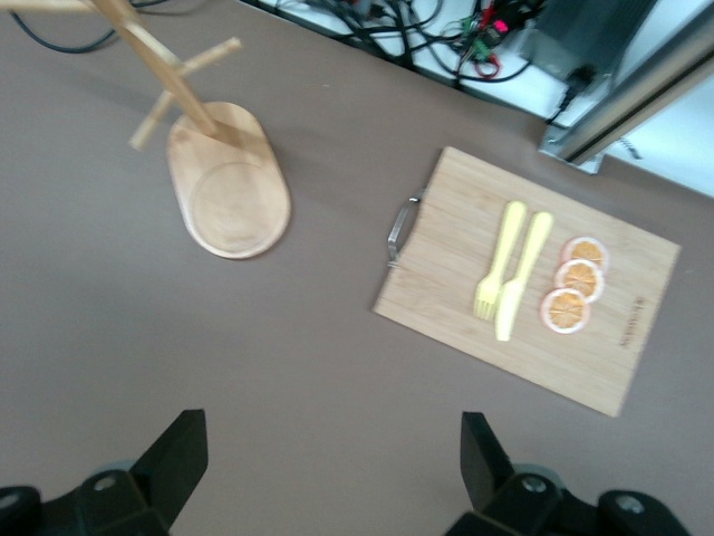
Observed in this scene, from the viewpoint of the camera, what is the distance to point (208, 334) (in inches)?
21.94

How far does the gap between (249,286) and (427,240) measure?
23.9 cm

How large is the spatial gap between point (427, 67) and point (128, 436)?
63.2cm

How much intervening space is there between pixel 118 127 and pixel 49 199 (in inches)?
5.23

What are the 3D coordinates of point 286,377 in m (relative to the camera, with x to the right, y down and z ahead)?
(-0.095, 0.134, 0.551)

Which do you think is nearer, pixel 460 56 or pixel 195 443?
pixel 195 443

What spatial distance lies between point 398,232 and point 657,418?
40.7 centimetres

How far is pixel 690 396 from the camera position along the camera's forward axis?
55.2 centimetres

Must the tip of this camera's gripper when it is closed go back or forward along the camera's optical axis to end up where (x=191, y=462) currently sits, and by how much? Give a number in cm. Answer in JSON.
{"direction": "back", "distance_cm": 2.6}

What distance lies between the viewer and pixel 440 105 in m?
0.594

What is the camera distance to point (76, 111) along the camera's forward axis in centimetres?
59.1

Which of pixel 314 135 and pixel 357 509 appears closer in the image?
pixel 357 509

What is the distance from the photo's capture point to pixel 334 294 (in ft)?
1.851

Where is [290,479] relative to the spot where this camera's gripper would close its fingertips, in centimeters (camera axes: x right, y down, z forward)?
(-7.7, 19.5, 37.2)

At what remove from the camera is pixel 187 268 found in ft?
1.861

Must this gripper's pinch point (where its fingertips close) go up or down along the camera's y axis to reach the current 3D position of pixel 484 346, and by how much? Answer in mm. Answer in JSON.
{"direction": "down", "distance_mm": 31}

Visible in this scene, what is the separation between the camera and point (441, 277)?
55.1 centimetres

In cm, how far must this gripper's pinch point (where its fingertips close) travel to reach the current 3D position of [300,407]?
40.3

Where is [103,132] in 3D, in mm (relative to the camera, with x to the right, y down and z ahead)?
(-353, -193, 588)

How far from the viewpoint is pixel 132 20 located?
14.41 inches

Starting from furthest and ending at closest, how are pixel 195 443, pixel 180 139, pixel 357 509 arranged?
pixel 180 139 > pixel 357 509 > pixel 195 443

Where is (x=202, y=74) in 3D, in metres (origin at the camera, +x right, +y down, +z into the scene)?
(-0.221, -0.277, 0.599)

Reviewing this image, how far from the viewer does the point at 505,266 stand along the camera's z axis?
0.549m

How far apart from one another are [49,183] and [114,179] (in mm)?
87

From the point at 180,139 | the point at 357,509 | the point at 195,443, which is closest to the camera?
the point at 195,443

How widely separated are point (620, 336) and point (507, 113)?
330mm

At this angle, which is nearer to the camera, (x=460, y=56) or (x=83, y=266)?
(x=83, y=266)
